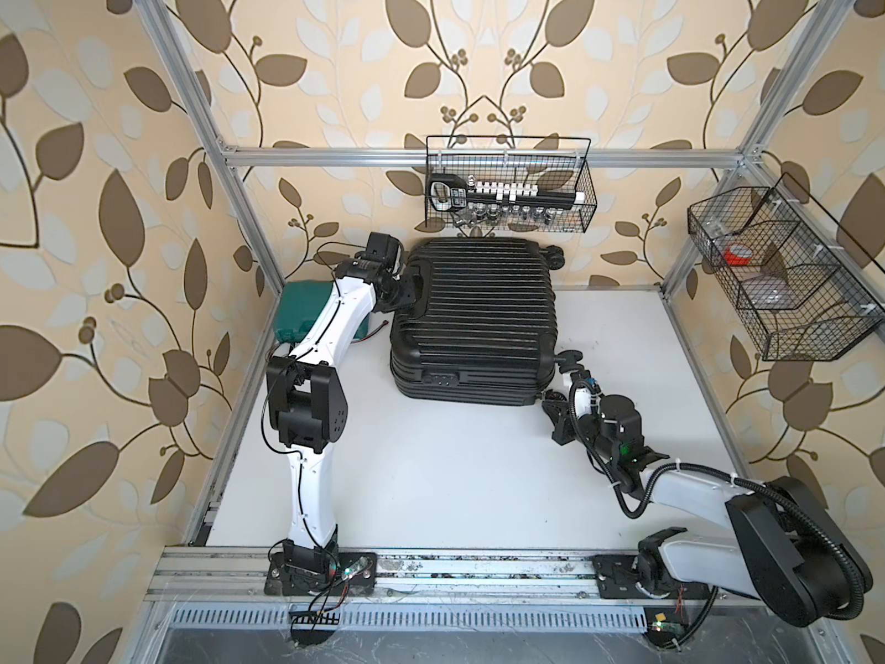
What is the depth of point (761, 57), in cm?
79.4
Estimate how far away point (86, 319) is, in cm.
61.9
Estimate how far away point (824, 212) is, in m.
0.719
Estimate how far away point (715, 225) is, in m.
0.887
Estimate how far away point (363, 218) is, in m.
1.090
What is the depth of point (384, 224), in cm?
109.6
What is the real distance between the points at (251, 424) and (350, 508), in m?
0.318
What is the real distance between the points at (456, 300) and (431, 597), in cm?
58.4
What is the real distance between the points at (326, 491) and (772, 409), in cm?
92.1
